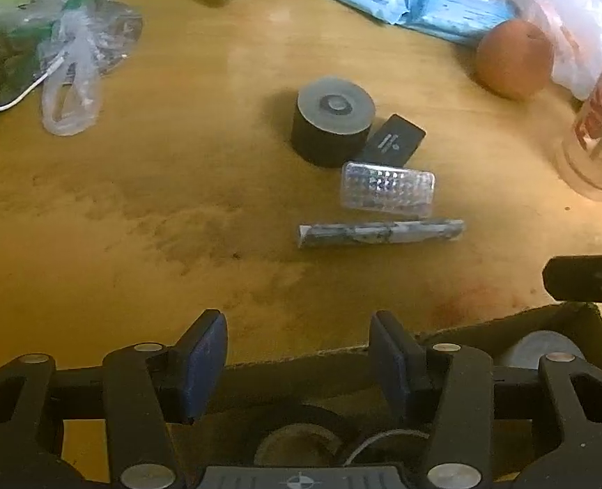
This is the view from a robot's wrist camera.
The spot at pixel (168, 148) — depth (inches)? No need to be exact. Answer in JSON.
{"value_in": 15}
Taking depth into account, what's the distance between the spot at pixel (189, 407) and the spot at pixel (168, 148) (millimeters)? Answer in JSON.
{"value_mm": 299}
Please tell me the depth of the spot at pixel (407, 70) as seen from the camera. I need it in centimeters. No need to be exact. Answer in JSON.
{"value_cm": 47}
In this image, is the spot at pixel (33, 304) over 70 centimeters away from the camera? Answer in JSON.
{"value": false}
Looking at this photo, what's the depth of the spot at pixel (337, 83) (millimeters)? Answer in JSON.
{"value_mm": 376}
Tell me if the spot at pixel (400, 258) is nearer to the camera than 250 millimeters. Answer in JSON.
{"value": false}
